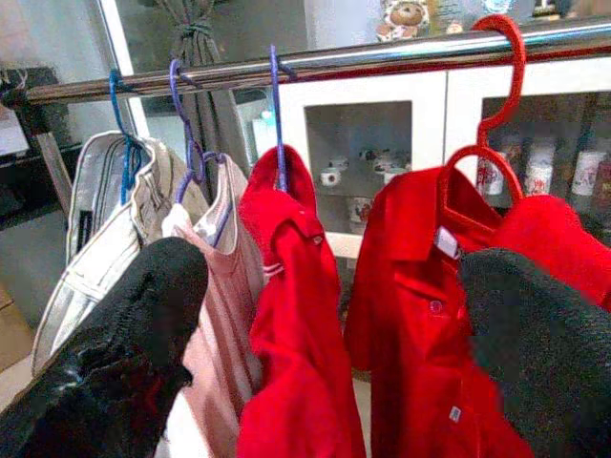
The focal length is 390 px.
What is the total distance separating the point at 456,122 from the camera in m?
0.754

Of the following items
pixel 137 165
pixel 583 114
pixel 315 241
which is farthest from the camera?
pixel 583 114

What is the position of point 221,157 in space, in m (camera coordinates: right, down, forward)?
(-0.098, -0.077, 0.447)

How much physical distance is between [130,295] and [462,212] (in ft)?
1.088

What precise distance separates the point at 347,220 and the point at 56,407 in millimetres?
1039

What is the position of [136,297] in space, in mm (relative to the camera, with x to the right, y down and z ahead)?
(-32, 14, 73)

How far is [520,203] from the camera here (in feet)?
0.845

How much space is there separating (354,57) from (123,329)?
251mm

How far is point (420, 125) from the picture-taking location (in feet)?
2.584

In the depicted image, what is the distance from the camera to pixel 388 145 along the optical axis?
94.1cm

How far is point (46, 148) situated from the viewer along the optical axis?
1.555ft

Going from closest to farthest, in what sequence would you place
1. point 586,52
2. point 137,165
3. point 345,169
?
point 586,52
point 137,165
point 345,169

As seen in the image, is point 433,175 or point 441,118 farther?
point 441,118

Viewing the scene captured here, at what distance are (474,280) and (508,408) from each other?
3.1cm

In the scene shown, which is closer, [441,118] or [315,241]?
[315,241]

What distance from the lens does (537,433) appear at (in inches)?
2.91

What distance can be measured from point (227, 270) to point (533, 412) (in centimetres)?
31.0

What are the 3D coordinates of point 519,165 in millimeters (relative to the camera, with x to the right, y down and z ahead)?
(455, -126, 826)

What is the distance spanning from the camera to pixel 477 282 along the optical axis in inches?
3.86

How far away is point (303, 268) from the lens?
11.14 inches

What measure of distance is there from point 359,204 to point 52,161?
28.45 inches

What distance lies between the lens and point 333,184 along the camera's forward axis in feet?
3.315

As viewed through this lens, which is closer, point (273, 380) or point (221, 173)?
point (273, 380)
